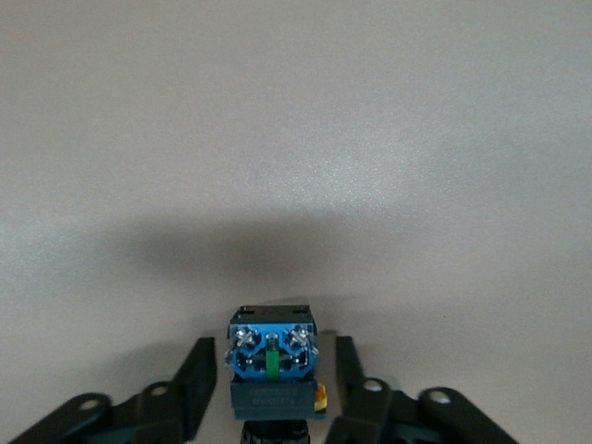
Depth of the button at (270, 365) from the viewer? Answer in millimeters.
roughly 133mm
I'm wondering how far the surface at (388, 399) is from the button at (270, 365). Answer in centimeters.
roughly 4.5cm
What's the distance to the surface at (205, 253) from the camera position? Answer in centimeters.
roughly 16.1cm
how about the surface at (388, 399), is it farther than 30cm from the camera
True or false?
false
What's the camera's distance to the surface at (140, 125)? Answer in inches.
roughly 6.2in
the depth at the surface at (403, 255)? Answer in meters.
roughly 0.162m
